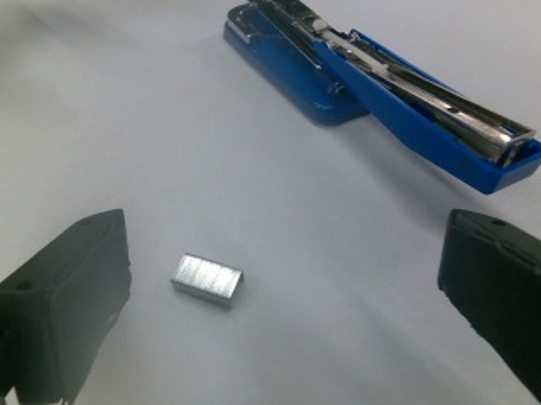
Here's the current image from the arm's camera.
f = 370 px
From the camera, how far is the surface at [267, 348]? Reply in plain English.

Looks like 12.3 cm.

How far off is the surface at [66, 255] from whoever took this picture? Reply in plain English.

Roughly 6.7 cm from the viewpoint.

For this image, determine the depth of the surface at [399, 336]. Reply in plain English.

Maybe 12.4 cm.

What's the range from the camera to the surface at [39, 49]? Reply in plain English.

The depth is 26.8 cm.

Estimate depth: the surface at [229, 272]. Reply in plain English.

Roughly 13.4 cm from the viewpoint.

